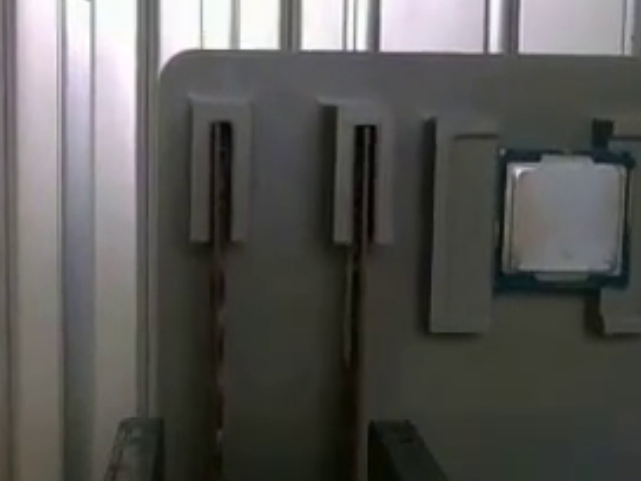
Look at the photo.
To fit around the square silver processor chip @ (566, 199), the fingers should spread 3 centimeters.
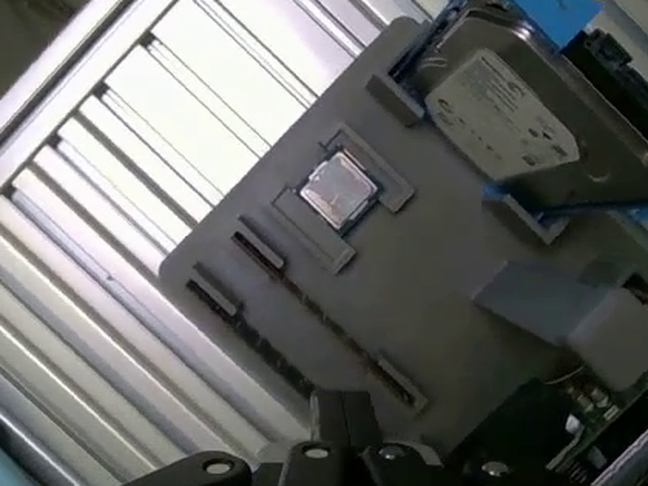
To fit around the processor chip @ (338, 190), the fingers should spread 4 centimeters.
